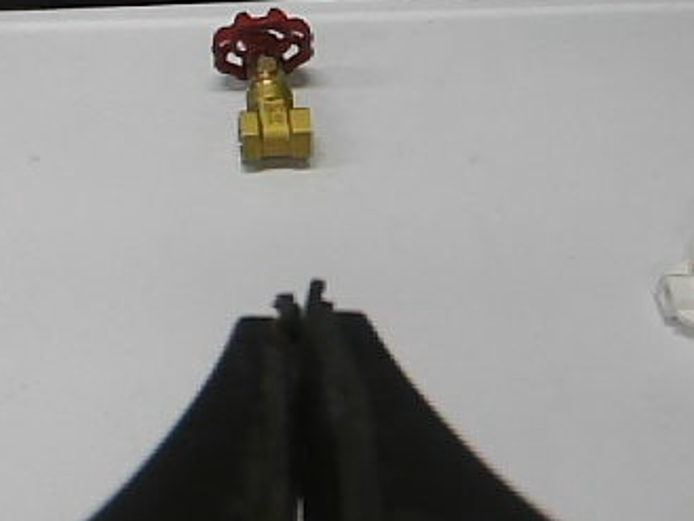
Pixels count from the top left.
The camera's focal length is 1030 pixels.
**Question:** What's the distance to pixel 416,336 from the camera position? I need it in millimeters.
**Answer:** 440mm, roughly.

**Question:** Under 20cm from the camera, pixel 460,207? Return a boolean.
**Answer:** false

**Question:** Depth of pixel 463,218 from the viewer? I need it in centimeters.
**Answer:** It's roughly 48.4cm from the lens.

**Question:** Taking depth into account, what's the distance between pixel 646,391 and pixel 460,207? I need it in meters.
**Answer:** Approximately 0.116m.

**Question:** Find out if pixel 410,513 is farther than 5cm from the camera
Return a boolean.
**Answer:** true

